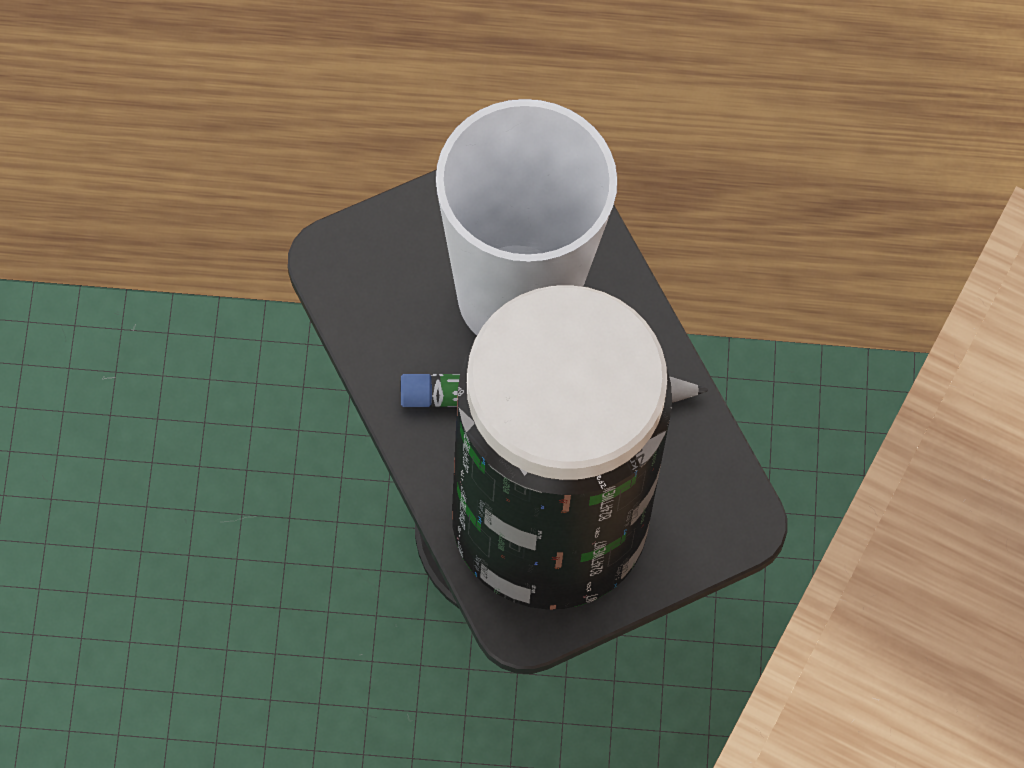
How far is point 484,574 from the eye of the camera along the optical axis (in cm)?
138.8

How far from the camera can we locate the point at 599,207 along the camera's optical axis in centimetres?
138.0

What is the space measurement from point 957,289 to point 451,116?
0.374 m

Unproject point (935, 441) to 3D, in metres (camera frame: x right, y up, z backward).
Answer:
(0.138, -0.019, -1.118)

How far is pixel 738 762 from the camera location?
107.2 centimetres

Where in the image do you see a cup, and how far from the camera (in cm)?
(522, 202), 143.2 cm

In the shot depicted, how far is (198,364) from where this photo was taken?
162.0cm

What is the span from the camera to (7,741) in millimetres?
1543

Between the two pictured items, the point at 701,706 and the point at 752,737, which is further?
the point at 701,706

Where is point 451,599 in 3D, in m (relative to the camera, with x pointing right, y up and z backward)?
(-0.028, -0.099, -1.570)

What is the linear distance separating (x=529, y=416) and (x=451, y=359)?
180 mm

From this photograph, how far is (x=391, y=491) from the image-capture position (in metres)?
1.597

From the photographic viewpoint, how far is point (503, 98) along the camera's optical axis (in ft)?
7.932

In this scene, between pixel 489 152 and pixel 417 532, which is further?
pixel 417 532

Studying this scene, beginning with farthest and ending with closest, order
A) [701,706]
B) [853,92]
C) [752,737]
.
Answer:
1. [853,92]
2. [701,706]
3. [752,737]

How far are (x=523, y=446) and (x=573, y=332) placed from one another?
5.0 centimetres

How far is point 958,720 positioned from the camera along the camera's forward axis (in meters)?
1.080

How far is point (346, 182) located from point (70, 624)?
863 mm
